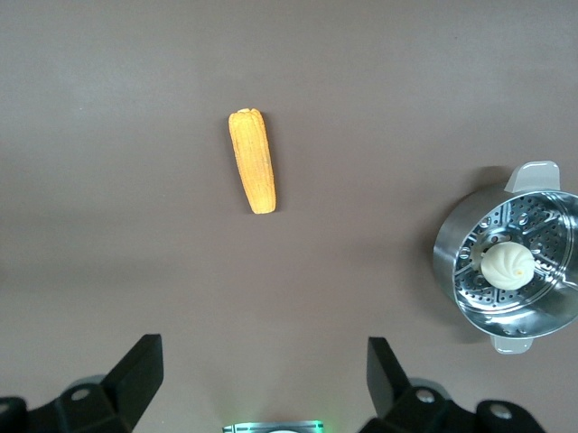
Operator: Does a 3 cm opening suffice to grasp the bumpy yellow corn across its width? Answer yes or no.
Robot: no
